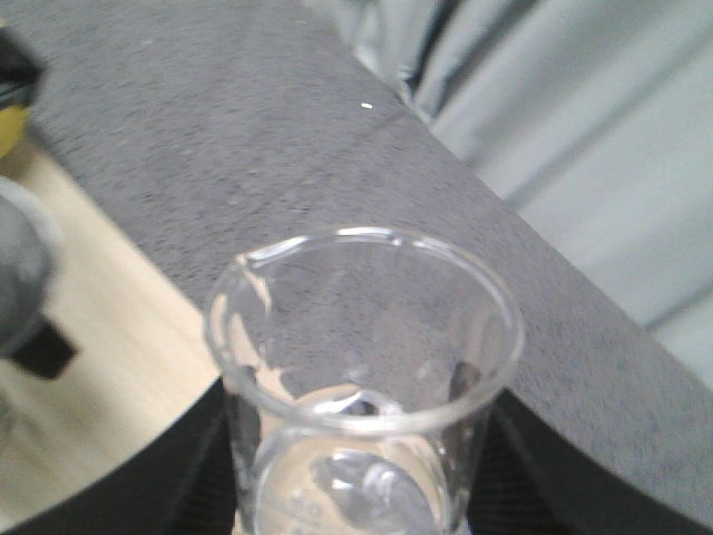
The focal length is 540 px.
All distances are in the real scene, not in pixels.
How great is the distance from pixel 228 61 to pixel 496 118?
0.241 meters

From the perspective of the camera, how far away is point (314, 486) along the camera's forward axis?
85mm

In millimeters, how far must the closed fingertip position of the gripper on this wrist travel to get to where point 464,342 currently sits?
25

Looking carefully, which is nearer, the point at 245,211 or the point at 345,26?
the point at 245,211

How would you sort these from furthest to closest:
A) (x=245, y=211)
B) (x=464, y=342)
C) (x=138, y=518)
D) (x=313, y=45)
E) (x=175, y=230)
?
(x=313, y=45), (x=245, y=211), (x=175, y=230), (x=464, y=342), (x=138, y=518)

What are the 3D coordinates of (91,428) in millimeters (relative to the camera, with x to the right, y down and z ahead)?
(-114, 73, 234)

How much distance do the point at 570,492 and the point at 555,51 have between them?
0.445m

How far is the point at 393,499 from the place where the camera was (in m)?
0.087

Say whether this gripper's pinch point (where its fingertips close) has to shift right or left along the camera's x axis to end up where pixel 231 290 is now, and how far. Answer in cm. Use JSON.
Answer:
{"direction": "left", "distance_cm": 3.0}

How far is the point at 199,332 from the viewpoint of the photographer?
0.282 metres

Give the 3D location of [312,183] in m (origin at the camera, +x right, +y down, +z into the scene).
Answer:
(-0.037, -0.055, 0.414)

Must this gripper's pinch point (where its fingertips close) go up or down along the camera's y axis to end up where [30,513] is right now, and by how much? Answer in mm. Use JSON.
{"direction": "down", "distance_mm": 66}

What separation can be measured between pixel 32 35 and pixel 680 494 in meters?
0.567

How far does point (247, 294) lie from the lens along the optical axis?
0.124m

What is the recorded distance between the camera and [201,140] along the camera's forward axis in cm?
38.0

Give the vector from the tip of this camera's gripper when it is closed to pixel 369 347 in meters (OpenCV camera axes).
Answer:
(0.001, -0.011, 0.008)

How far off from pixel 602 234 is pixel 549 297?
8.4 cm

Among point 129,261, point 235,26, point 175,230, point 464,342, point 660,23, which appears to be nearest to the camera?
point 464,342

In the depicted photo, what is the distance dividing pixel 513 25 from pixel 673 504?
1.295 ft

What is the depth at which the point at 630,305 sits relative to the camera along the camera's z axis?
0.527m

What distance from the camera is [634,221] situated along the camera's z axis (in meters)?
0.488

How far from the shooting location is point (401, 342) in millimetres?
122

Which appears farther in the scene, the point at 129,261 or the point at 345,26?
the point at 345,26

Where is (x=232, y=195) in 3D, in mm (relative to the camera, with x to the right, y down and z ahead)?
(-87, -40, 368)

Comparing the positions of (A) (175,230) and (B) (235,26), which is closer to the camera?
(A) (175,230)

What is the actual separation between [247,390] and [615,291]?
498 millimetres

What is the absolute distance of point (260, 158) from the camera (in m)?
0.400
